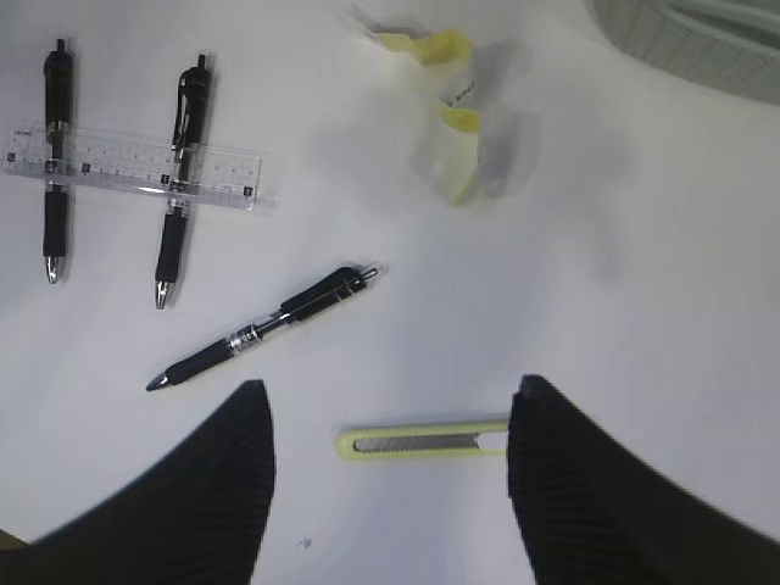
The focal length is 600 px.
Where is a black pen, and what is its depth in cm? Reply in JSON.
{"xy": [57, 67], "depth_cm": 36.0}
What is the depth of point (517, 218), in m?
0.316
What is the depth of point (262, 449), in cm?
10.9
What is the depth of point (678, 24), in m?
0.244
